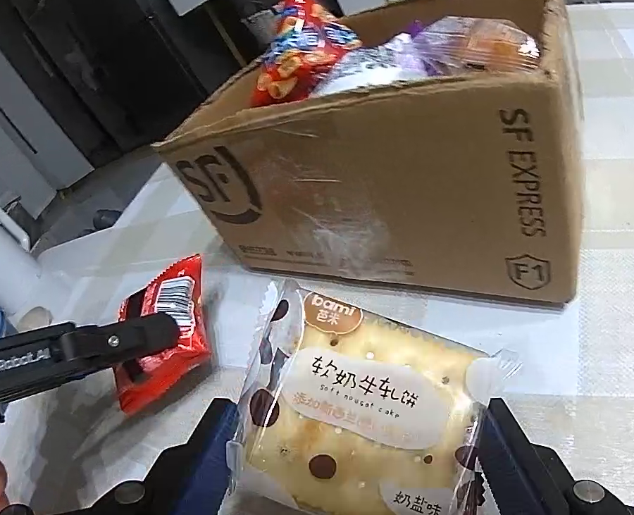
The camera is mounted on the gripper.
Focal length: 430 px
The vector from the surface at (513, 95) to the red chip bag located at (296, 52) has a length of 12.3cm.
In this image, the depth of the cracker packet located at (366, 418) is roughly 10.8cm.
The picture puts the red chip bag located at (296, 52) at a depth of 19.9cm.
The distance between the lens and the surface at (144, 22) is 173.9cm.
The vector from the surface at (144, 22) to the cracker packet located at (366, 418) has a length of 218.5cm.
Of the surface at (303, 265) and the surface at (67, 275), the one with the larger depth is the surface at (67, 275).
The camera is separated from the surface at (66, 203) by 299.1cm.
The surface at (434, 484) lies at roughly 9.5cm from the camera.
